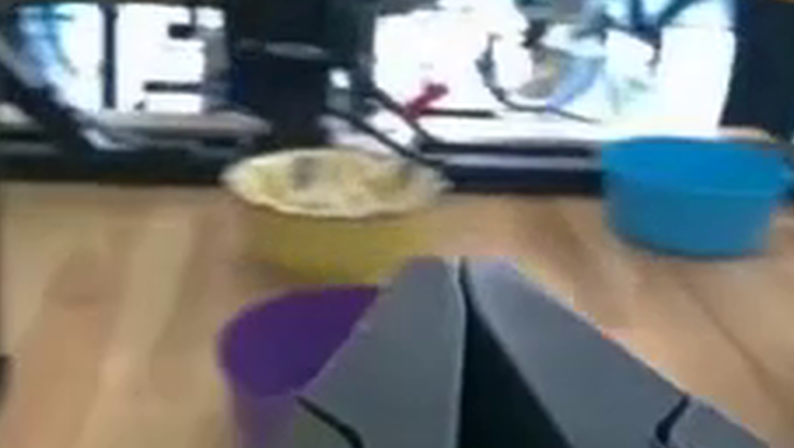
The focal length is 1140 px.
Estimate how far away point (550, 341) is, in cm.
8.6
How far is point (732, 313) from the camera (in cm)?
60.5
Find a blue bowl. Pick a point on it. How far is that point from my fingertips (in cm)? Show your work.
Where the fingertips would meet: at (481, 320), depth ≈ 10.9 cm
Blue bowl: at (701, 197), depth ≈ 67.0 cm
Forward = object depth - fingertip depth = 67.0 - 10.9 = 56.1 cm
Right of the fingertips ≈ 18.4 cm
Down from the fingertips ≈ 2.3 cm
Distance = √(forward² + right² + down²) = √(56.1² + 18.4² + 2.3²) = 59.1 cm
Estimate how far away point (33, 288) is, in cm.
59.2
